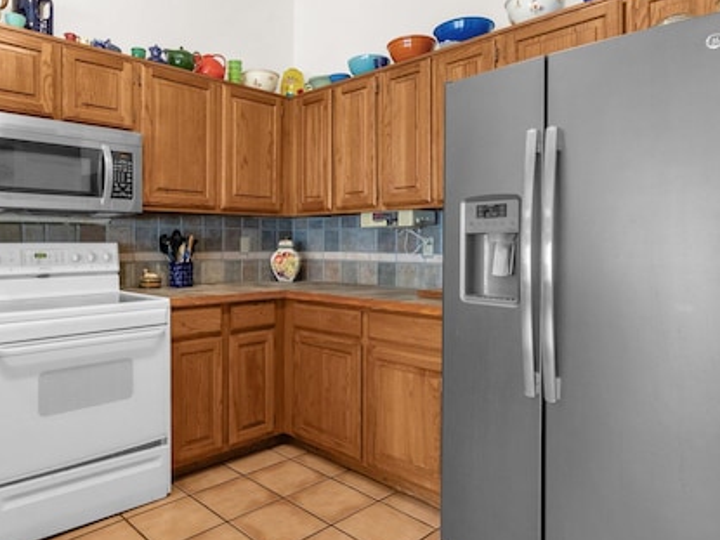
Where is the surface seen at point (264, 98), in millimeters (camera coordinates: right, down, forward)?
(-592, -1057, 3131)

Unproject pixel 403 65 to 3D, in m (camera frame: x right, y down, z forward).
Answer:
(0.22, -1.06, 2.71)

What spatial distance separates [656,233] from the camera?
1.49 meters

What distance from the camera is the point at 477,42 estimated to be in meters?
2.42

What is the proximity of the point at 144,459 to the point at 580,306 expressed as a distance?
72.9 inches

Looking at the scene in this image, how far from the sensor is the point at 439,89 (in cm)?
257

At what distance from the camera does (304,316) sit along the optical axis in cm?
283

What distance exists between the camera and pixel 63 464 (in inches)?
78.5

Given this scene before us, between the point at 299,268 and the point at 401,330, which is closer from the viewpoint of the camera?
the point at 401,330

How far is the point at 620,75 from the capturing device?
152 cm

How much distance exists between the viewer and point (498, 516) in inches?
72.2

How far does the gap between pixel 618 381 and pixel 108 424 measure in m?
1.87

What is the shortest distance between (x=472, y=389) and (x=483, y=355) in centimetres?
13

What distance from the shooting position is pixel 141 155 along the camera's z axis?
2500mm

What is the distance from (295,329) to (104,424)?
109cm

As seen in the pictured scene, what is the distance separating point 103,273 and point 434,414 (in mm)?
1769

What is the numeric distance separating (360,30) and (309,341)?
79.5 inches

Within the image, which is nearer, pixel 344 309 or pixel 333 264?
pixel 344 309

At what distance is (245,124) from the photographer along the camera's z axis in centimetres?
303

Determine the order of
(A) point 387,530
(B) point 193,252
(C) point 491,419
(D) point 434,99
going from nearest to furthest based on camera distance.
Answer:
(C) point 491,419 → (A) point 387,530 → (D) point 434,99 → (B) point 193,252

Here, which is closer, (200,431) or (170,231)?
(200,431)

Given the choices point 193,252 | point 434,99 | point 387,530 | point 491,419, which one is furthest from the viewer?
point 193,252

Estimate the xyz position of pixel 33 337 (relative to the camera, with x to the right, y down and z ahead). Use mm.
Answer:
(-1236, 256, 1885)
